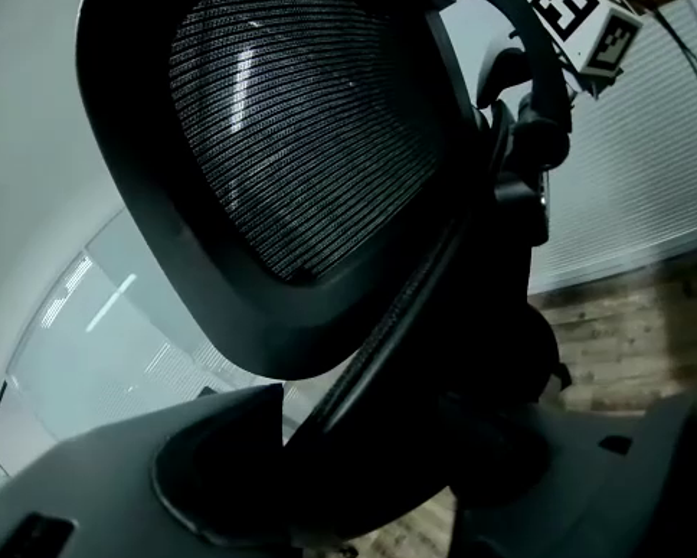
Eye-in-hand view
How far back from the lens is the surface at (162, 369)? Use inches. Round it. 46
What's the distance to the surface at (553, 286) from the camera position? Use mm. 901
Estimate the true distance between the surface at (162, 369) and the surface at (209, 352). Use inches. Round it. 14
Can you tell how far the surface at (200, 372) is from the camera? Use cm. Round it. 127
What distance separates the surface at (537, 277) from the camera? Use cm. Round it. 95
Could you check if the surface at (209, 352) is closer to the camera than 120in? Yes.
